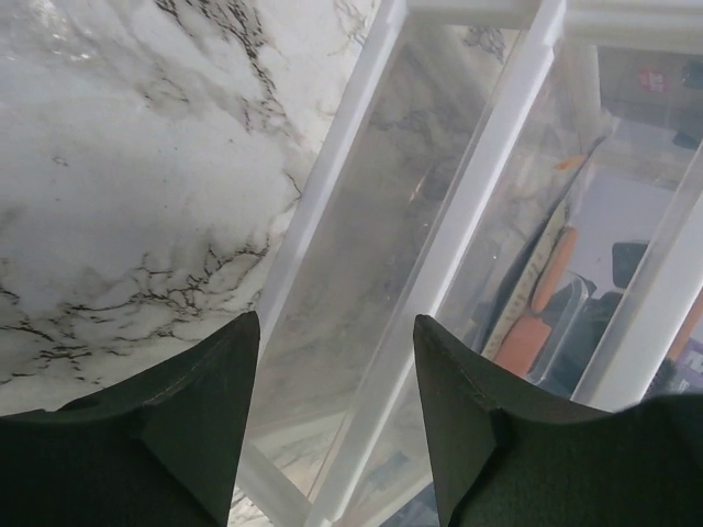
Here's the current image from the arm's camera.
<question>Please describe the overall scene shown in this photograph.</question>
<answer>Two dark gripper fingers extend into view from the bottom edge, above a white surface with dark marble-like veining. To the right are clear panels with white rims, and various items, including some orange and dark ones, are visible through them.</answer>
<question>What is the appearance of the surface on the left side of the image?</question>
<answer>White marble pattern with dark veins</answer>
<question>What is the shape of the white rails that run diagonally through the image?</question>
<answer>The white rails are long, straight and narrow.</answer>
<question>Compute the depth of the white frame rail @ (461,242) in camera coordinates. A rough figure will do. Use a full sentence.</question>
<answer>The estimated depth of the white frame rail @ (461,242) from the camera is 15 centimetres.</answer>
